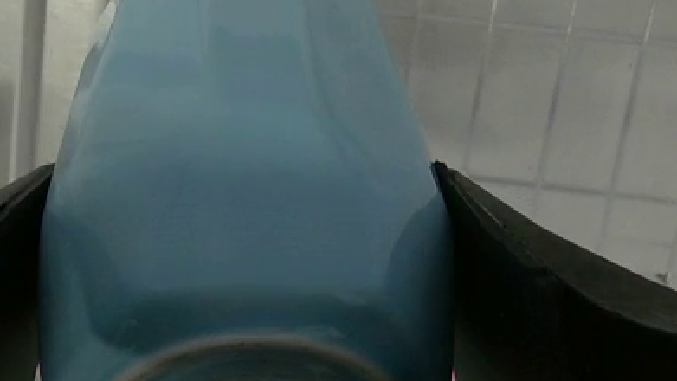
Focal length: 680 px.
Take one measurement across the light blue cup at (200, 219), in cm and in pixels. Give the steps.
True size ≈ 6.7 cm
Opposite edges: (44, 219), (447, 219)
Size in the image = 447 - 44 = 403 px
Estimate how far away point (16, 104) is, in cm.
29.0
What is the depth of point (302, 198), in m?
0.10
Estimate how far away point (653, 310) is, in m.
0.07
